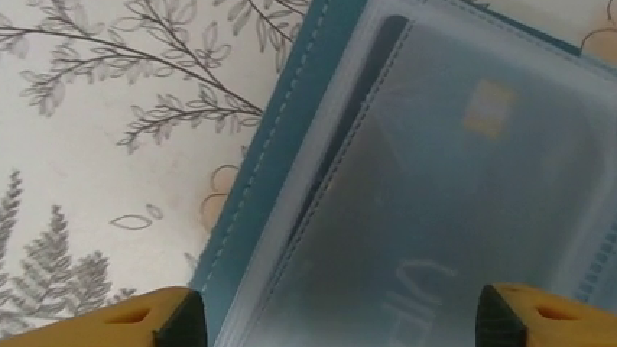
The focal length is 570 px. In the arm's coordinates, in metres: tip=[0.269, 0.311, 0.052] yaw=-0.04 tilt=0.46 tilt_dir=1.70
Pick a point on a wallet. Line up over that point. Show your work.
Wallet: pixel (441, 152)
Going straight down, the gripper lands at: (353, 264)
Error right in the picture ≈ 0.019 m
Error up in the picture ≈ 0.024 m
Picture right, in the arm's axes = (cos(yaw), sin(yaw)) = (cos(-0.04), sin(-0.04)) = (0.999, -0.040)
Picture up, in the arm's axes = (-sin(yaw), cos(yaw)) = (0.040, 0.999)
Move = error right * picture right + error up * picture up = 0.019 * (0.999, -0.040) + 0.024 * (0.040, 0.999) = (0.020, 0.023) m
Target = tip + move = (0.269, 0.311) + (0.020, 0.023) = (0.289, 0.334) m
Distance to move = sqrt(0.020^2 + 0.023^2) = 0.030 m
Lined up already (within 0.02 m)? 0.030 >= 0.02, so no
